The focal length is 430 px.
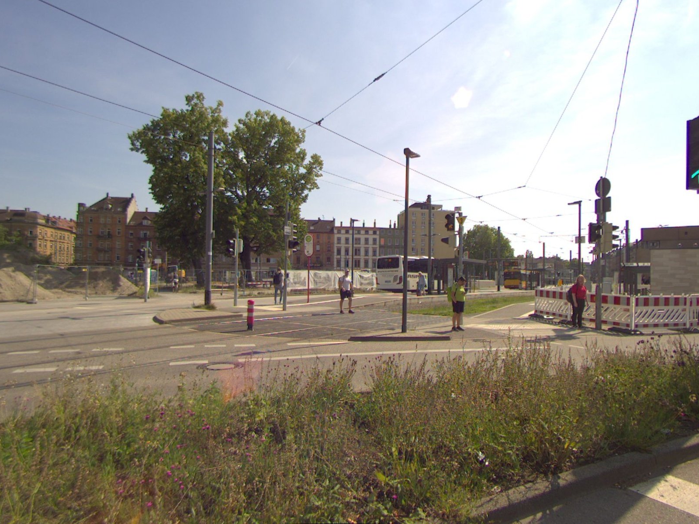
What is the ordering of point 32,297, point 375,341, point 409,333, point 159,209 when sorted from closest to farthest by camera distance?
point 375,341
point 409,333
point 32,297
point 159,209

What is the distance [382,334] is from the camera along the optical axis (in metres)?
10.5

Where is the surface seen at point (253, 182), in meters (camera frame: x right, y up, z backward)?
(-11.69, 9.30, -51.86)

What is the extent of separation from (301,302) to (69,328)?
1107 cm

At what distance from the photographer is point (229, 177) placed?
47.1 metres

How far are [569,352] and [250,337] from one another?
21.9ft

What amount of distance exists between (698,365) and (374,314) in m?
11.7

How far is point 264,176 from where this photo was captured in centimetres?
5175

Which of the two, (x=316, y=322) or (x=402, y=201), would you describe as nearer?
(x=402, y=201)

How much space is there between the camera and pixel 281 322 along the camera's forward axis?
42.8ft

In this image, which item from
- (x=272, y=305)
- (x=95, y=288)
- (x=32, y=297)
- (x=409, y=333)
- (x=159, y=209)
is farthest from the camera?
(x=159, y=209)

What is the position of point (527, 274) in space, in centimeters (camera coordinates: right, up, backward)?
(2441, -170, -5982)

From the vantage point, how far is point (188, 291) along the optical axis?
32401mm

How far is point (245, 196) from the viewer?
161ft

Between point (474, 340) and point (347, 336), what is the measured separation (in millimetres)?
2937

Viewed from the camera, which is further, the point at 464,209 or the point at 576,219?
the point at 576,219

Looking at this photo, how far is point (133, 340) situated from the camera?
9253 mm

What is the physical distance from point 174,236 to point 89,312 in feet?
105

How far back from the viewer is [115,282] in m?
34.6

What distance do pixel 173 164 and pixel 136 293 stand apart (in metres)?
19.9

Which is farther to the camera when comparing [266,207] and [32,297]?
[266,207]

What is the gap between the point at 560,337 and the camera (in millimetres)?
10714

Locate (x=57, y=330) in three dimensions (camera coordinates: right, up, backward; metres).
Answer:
(-7.27, -1.64, -10.47)
